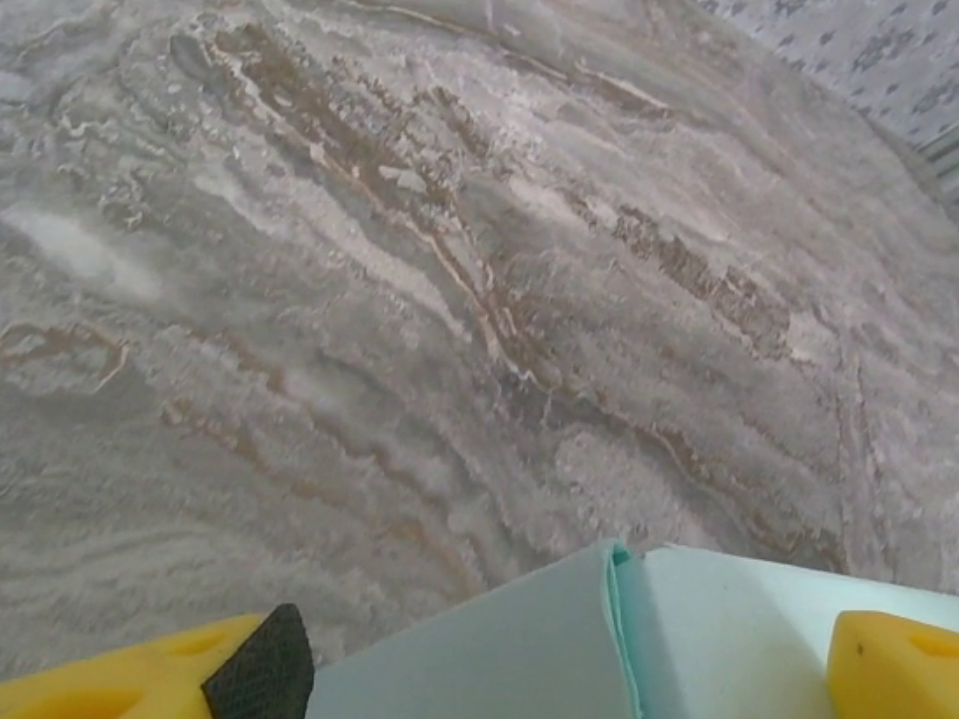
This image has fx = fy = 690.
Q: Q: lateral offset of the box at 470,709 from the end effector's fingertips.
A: Left 0.5 inches
